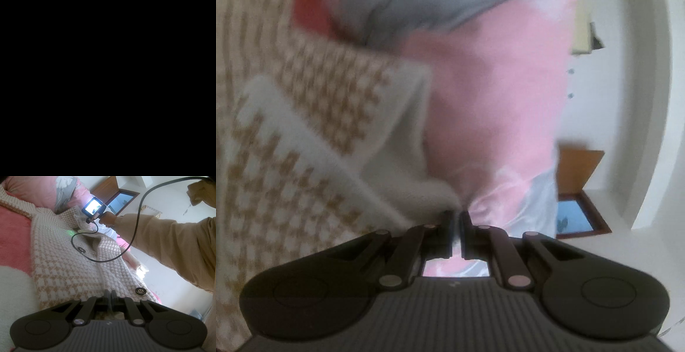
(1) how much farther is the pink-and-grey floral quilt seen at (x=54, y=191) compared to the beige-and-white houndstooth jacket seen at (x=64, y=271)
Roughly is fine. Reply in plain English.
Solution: The extra depth of the pink-and-grey floral quilt seen at (x=54, y=191) over the beige-and-white houndstooth jacket seen at (x=64, y=271) is 197 mm.
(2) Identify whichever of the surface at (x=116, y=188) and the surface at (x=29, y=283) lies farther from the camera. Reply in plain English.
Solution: Comparing the surface at (x=29, y=283) and the surface at (x=116, y=188), the more distant object is the surface at (x=116, y=188).
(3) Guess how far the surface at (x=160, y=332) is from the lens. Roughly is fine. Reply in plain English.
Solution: Relative to the camera, the surface at (x=160, y=332) sits at a depth of 48 mm.
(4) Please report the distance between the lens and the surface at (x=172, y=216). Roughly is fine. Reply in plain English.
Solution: The image puts the surface at (x=172, y=216) at a depth of 1477 mm.
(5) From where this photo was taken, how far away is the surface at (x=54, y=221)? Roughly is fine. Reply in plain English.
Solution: Measured from the camera, the surface at (x=54, y=221) is 340 mm away.
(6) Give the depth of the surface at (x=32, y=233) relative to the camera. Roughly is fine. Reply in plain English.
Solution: Relative to the camera, the surface at (x=32, y=233) sits at a depth of 136 mm.
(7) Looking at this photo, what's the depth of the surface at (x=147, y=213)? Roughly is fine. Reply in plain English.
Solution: Seen from the camera, the surface at (x=147, y=213) lies at a depth of 1754 mm.
